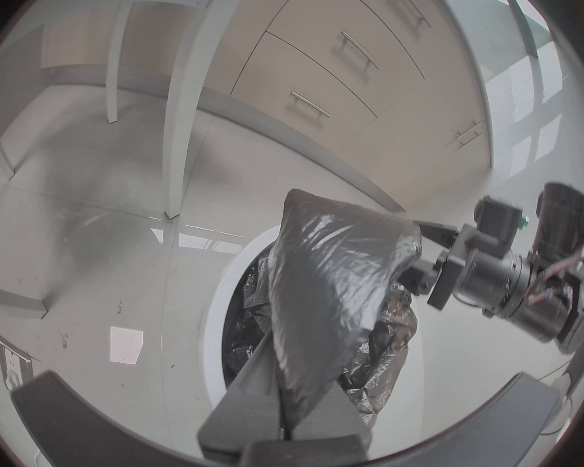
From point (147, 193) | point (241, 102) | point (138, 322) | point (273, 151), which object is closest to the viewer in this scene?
point (138, 322)

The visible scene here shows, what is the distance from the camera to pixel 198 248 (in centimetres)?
32.3

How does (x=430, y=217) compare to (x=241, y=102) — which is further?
(x=430, y=217)

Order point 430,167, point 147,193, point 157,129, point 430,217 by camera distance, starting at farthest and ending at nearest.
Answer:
1. point 430,217
2. point 430,167
3. point 157,129
4. point 147,193

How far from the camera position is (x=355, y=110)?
0.492 meters

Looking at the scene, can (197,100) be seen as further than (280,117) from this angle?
No

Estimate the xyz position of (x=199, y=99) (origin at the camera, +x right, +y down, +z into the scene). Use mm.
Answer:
(-312, -469, 452)

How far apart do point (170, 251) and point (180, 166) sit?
0.562 ft

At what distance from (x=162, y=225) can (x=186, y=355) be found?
25.6cm

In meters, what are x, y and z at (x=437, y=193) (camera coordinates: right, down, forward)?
(0.931, -0.261, 0.889)

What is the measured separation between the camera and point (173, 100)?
0.124 m

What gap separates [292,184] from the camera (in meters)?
0.600

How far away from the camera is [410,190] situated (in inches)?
34.64

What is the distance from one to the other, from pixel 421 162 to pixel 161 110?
1.077 m

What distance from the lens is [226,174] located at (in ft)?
1.456

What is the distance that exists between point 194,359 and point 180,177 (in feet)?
1.037

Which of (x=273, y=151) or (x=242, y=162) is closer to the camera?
(x=242, y=162)

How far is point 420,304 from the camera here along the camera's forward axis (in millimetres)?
882

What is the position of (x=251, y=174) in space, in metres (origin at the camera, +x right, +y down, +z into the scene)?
(-0.123, -0.181, 0.499)

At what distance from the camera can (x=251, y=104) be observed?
1.503 feet

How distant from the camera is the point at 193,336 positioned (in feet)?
0.822

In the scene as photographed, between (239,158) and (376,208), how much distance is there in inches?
34.83

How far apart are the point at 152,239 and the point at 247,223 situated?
22.1cm
